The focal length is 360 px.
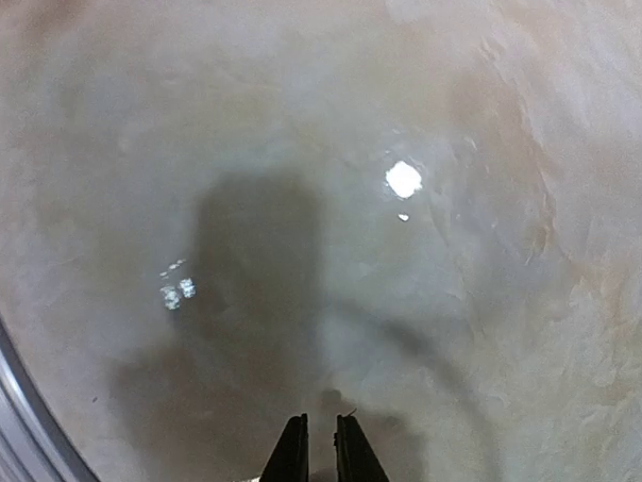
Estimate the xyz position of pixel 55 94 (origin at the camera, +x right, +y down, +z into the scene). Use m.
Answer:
(-0.101, -0.057, 0.105)

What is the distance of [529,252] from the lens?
0.10 metres

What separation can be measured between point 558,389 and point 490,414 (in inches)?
1.14

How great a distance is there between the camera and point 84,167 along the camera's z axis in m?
0.11

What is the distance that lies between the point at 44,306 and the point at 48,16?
122mm

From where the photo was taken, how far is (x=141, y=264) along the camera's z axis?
0.11m

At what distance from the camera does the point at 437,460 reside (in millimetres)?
110

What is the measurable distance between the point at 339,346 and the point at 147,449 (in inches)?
3.49

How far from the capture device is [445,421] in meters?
0.11

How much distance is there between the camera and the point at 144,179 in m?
0.11

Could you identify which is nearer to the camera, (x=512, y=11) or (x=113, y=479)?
(x=512, y=11)

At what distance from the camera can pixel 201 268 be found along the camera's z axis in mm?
107

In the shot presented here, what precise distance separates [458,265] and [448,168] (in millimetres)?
29

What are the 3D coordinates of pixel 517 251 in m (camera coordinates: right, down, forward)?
(0.062, 0.003, 0.103)

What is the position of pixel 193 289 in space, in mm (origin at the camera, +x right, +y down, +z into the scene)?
(-40, 15, 108)

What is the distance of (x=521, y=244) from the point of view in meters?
0.10

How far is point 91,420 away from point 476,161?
17.1cm

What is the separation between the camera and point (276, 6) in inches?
3.94
